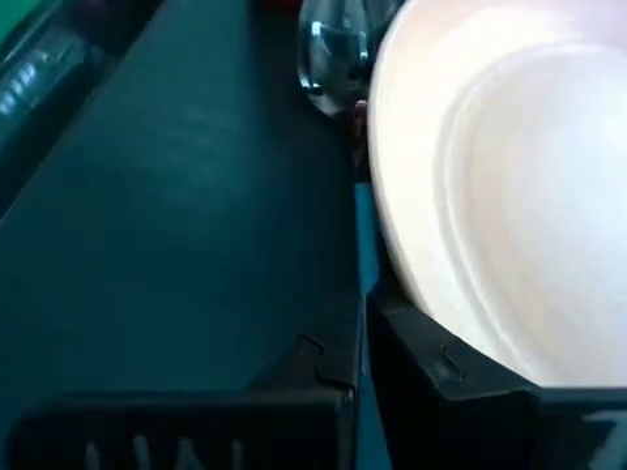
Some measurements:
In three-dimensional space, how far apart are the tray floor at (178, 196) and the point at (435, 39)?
10.4 centimetres.
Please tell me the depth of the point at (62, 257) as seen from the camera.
13.0 centimetres.
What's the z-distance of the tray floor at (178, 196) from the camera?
14.2 centimetres.
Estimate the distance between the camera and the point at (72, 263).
12.9 centimetres.
